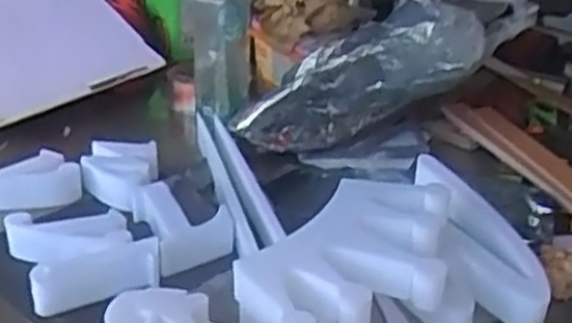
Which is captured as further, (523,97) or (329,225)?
(523,97)

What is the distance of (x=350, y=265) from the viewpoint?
75.1cm

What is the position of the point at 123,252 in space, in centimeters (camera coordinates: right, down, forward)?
(-16.9, 9.5, 84.0)

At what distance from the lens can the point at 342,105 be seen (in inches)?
44.11

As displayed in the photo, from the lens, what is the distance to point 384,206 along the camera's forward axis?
2.705 ft

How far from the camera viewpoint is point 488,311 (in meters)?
0.798

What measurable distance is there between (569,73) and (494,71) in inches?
5.54

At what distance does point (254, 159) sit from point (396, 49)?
252mm

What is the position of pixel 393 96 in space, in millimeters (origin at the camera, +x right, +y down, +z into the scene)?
(143, -87, 1049)

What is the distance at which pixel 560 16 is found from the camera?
5.488 ft

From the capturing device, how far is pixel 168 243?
91.2 centimetres

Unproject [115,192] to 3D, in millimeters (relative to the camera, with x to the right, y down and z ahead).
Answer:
(-207, 38, 990)

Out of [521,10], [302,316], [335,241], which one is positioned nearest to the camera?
[302,316]

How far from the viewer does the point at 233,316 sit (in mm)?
765

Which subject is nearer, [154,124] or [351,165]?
[351,165]

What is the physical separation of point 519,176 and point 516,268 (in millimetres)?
246

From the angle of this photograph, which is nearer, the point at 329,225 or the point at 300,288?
the point at 300,288

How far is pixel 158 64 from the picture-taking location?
1.223 metres

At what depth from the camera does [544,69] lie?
4.508ft

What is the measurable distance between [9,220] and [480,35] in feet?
2.051

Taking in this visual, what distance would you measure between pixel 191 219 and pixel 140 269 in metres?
0.105

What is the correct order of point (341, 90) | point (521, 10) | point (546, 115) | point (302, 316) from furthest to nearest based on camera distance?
point (546, 115) > point (341, 90) > point (521, 10) > point (302, 316)

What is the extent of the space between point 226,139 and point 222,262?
0.292 metres
